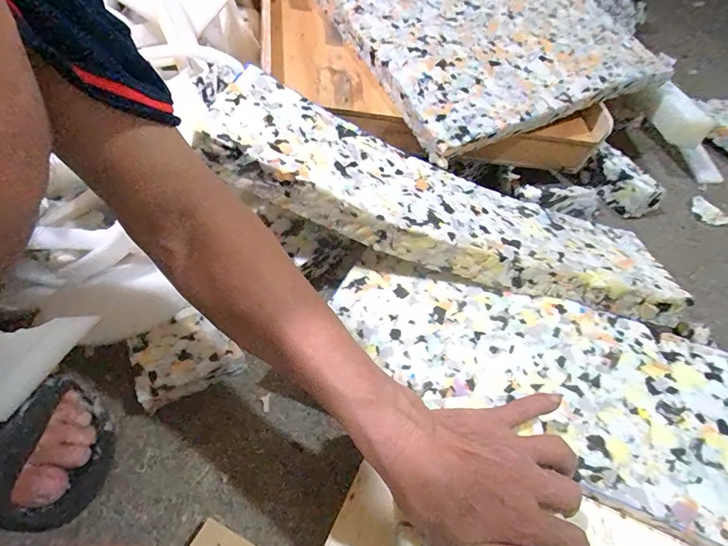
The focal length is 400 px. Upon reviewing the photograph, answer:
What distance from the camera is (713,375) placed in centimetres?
39.5

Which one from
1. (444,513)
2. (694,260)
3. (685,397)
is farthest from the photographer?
(694,260)

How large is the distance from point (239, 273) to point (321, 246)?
239 mm

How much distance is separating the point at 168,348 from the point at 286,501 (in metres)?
0.192

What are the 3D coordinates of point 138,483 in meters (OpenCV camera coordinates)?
(-0.200, 0.187, 0.359)

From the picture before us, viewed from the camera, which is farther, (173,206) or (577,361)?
(577,361)

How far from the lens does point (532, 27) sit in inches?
26.33

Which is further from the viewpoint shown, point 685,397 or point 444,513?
point 685,397

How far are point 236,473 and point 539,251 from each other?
388 mm

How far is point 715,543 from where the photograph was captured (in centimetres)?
29.6

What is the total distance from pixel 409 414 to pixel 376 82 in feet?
1.537

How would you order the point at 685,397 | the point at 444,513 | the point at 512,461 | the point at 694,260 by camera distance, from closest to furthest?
the point at 444,513 → the point at 512,461 → the point at 685,397 → the point at 694,260

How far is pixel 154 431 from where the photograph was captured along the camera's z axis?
38.7cm

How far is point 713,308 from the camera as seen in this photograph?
538 mm

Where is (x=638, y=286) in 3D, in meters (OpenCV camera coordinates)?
(0.304, 0.015, 0.447)

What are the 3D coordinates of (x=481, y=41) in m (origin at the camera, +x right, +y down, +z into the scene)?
(0.179, -0.356, 0.619)

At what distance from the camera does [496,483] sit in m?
0.255

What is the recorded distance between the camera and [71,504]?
0.340 meters

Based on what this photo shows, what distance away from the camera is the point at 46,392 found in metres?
0.365

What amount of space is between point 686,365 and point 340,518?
14.30 inches

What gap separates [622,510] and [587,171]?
1.877ft

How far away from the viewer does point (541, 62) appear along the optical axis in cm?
61.7
